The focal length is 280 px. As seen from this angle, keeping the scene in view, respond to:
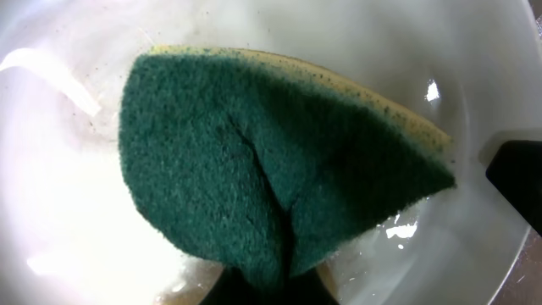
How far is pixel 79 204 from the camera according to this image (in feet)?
0.285

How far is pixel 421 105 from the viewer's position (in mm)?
93

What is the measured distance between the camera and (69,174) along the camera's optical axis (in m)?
0.084

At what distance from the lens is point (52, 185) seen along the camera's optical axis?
0.084 m

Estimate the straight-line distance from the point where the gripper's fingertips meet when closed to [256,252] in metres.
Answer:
0.023

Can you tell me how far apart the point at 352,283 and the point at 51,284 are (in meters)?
0.111

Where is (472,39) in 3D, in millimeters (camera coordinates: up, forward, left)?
(38, 91, -67)

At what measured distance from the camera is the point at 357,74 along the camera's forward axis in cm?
8.8

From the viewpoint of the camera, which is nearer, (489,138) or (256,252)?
(256,252)

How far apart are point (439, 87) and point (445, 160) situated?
26mm

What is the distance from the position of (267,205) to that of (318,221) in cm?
1.5

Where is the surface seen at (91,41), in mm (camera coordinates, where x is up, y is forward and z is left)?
(31, 76, 50)

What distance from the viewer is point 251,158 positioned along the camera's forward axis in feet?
0.249

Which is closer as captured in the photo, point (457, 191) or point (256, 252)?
point (256, 252)

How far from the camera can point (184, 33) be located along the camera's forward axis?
0.076 metres

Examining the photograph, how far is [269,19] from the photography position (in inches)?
3.11

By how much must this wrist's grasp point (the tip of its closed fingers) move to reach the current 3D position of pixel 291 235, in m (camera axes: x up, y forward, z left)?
(0.011, -0.019, -0.007)

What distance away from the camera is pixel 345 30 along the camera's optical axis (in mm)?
83

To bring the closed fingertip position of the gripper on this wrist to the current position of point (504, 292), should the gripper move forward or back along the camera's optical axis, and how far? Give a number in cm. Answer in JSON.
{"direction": "forward", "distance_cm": 3.8}

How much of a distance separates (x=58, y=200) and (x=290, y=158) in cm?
7.4

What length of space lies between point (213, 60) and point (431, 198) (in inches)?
3.73

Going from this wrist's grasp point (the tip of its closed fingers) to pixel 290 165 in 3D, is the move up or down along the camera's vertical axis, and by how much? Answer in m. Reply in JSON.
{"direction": "up", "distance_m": 0.030}

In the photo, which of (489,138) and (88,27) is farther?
(489,138)

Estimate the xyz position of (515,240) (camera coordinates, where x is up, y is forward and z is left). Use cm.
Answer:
(-3.2, 9.9, -8.9)

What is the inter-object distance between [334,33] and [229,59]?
0.034 meters
